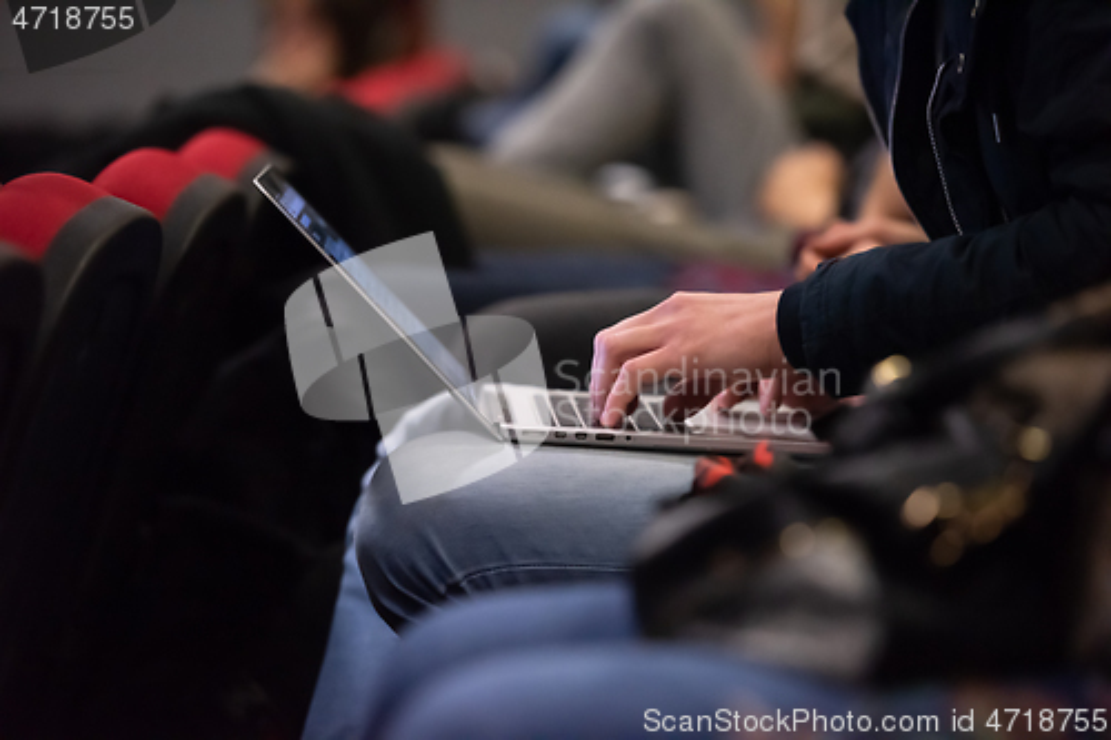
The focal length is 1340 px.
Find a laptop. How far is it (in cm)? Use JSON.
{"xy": [538, 403], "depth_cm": 96.6}
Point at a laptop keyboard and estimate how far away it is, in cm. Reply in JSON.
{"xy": [583, 412], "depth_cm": 91.5}
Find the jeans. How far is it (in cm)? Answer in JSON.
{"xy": [507, 523], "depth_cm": 85.0}
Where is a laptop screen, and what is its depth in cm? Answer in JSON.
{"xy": [365, 281], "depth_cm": 93.5}
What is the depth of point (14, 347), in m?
0.749
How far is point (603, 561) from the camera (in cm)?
83.7
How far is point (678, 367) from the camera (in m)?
0.853
